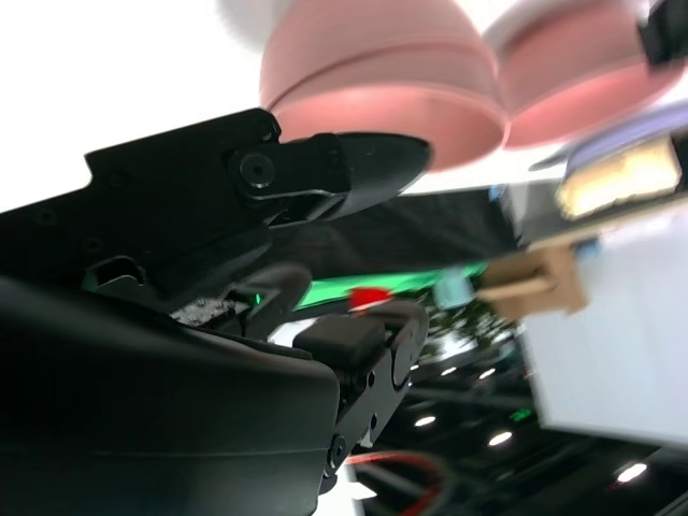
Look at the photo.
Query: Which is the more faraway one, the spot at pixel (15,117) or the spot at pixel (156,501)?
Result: The spot at pixel (15,117), it's more distant.
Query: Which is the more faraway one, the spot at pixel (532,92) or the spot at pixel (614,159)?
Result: The spot at pixel (614,159), it's more distant.
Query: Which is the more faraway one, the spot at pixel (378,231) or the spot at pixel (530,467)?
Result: The spot at pixel (530,467), it's more distant.
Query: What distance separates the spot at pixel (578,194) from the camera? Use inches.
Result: Approximately 22.7 inches.
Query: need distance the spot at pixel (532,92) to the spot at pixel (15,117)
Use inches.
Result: About 11.7 inches.
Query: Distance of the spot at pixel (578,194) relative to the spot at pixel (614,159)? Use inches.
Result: Looks like 2.4 inches.
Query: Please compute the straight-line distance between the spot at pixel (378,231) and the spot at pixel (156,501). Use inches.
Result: Straight line: 33.5 inches.
